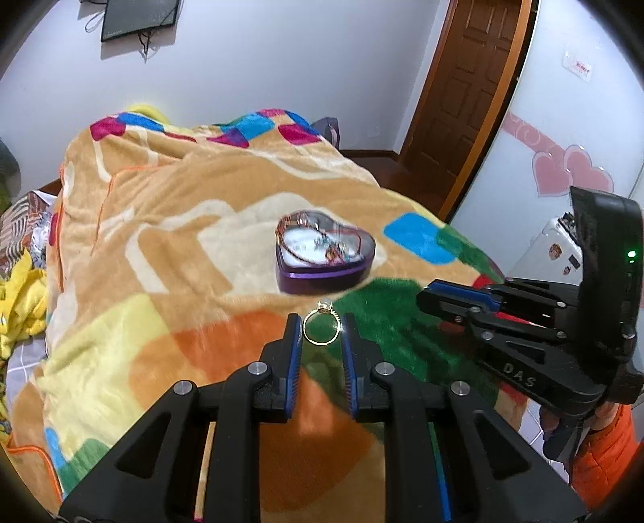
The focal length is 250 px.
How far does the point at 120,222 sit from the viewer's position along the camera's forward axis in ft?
0.92

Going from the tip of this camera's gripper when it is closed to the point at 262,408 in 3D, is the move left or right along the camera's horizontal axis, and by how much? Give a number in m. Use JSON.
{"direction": "left", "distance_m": 0.019}

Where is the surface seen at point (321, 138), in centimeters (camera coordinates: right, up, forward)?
(-0.3, 37.3, 70.0)

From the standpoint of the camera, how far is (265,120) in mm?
660

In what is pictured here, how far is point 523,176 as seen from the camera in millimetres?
790

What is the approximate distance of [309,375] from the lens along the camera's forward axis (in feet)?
0.52

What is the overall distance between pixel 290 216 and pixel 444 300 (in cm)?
17.8

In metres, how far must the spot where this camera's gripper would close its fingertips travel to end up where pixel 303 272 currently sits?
0.08

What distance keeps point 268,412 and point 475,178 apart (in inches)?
51.82

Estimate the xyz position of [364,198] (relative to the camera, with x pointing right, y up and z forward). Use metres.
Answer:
(0.063, 0.093, 0.364)

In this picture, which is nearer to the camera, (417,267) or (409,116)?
(417,267)

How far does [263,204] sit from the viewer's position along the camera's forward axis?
0.988 ft

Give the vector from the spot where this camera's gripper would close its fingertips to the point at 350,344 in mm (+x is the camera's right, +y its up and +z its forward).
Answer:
(12, 0, -33)

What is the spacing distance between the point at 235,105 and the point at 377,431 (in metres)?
1.54

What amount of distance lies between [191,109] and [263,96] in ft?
1.42

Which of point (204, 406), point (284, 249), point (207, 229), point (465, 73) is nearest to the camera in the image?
point (204, 406)

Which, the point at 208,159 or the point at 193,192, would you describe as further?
the point at 208,159

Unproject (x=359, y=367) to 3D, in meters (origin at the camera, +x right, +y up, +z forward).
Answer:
(0.013, -0.039, 0.083)

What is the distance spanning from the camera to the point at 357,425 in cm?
13.8

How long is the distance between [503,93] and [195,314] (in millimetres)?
1293

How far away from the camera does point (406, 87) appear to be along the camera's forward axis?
1639 millimetres

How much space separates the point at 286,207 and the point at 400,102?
2055 millimetres

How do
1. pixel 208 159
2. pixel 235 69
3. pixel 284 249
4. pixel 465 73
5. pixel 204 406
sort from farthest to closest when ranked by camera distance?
pixel 465 73 > pixel 235 69 > pixel 208 159 > pixel 284 249 > pixel 204 406

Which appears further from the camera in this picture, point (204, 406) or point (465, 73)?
point (465, 73)

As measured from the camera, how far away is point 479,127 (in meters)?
1.33

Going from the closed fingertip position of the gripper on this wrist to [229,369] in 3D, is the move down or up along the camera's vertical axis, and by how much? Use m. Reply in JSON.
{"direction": "down", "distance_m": 0.035}

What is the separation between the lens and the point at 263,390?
0.238 ft
